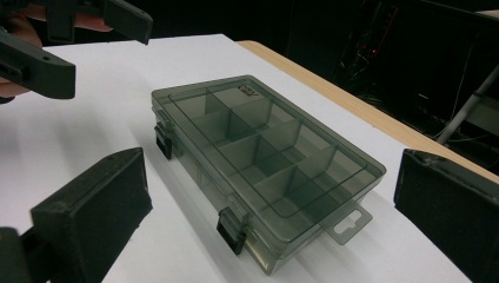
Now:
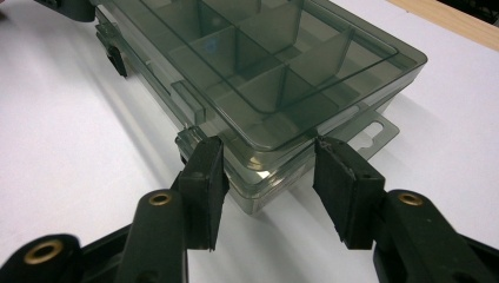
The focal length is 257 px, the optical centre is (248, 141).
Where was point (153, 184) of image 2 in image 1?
[193, 246]
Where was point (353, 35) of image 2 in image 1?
[338, 147]
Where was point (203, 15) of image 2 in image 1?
[232, 121]
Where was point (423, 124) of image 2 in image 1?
[389, 213]
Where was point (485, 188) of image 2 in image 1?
[435, 264]
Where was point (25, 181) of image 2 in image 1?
hidden
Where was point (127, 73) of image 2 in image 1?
[171, 157]
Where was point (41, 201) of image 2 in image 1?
hidden
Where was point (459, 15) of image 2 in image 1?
[410, 131]
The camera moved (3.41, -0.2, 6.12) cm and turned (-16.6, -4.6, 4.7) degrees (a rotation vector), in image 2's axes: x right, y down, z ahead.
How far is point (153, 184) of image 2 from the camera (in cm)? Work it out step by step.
Same point in image 1: (193, 246)
Lens distortion: small
Corrected for the turn = (193, 246) rotated by (16.6, 4.6, -4.7) degrees = (223, 169)
Disparity in x = 223 - 153 = 70 px
Pixels from centre = 223 - 248 = -25 px
Depth = (focal length · move right - pixels from centre · move ahead) / disparity = (257 · 3.41 - (-25) · 6.12) / 70 = (876.37 - (-153)) / 70 = 1029.37 / 70 = 14.7 cm
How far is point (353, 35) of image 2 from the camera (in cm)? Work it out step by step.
Same point in image 1: (338, 147)
Lens distortion: small
Corrected for the turn = (338, 147) rotated by (16.6, 4.6, -4.7) degrees = (363, 61)
Disparity in y = 61 - 35 = 26 px
Pixels from centre = 61 - 141 = -80 px
Depth = (focal length · move down - pixels from centre · move ahead) / disparity = (257 · (-0.2) - (-80) · 6.12) / 26 = (-51.4 - (-489.6)) / 26 = 438.2 / 26 = 16.9 cm
